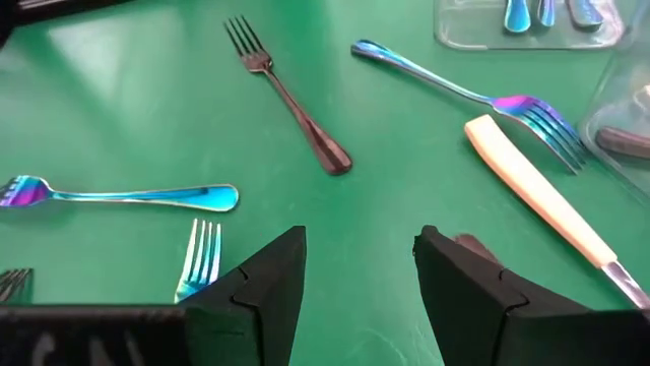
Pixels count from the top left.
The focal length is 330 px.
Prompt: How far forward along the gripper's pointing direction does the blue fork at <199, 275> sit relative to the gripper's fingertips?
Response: Approximately 0.068 meters

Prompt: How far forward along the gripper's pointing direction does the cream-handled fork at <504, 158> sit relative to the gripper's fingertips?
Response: Approximately 0.104 meters

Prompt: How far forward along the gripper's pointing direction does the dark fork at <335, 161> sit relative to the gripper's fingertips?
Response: Approximately 0.127 meters

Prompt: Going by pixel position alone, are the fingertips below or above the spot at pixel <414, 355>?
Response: Above

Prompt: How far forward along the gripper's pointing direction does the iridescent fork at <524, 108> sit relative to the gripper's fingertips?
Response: Approximately 0.126 meters

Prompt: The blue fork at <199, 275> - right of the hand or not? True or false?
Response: False

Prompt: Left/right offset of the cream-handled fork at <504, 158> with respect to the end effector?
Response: Right 0.099 meters

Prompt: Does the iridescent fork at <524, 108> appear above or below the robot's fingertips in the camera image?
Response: Above

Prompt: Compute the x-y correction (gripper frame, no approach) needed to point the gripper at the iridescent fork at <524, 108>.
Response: Right 0.119 meters / up 0.027 meters

